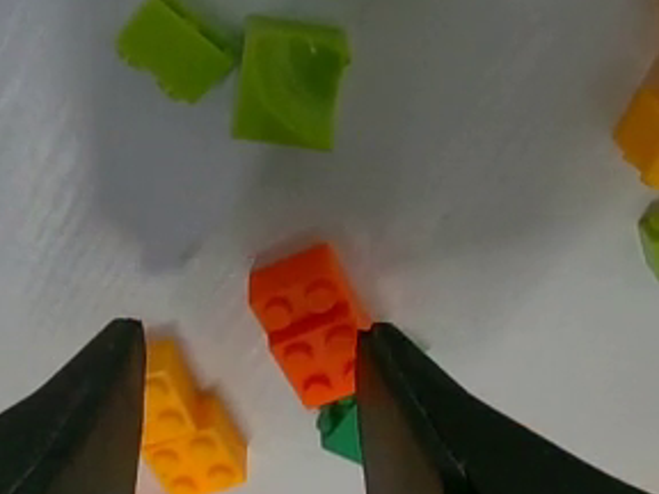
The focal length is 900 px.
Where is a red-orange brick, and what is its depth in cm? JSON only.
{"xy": [310, 319], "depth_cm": 15.6}
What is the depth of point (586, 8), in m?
0.14
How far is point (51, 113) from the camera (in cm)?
14.7
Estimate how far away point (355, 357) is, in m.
0.15
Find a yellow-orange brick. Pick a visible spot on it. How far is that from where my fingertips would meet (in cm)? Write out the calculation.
Where the fingertips would meet: at (246, 345), depth ≈ 14.9 cm
Yellow-orange brick: at (193, 444), depth ≈ 17.2 cm
Forward = object depth − fingertip depth = 17.2 − 14.9 = 2.3 cm
Right of the fingertips ≈ -1.1 cm
Down from the fingertips ≈ 2.2 cm
Total distance = √(forward² + right² + down²) = √(2.3² + (-1.1)² + 2.2²) = 3.4 cm
